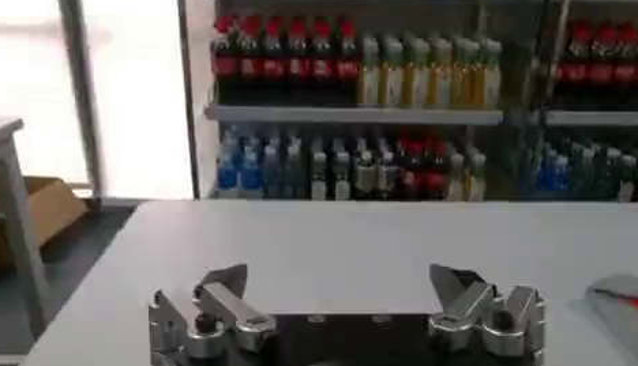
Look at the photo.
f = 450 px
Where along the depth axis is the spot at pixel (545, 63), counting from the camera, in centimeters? It's 117.4 centimeters away.
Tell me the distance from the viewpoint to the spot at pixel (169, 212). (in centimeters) Its depth is about 57.8 centimeters.
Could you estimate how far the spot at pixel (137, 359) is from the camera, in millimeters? 356 millimeters or so.
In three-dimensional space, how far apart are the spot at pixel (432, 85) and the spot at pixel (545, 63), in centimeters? My estimate is 30.3 centimeters.
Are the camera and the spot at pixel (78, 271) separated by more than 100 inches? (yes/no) no
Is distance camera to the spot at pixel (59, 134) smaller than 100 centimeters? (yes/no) no
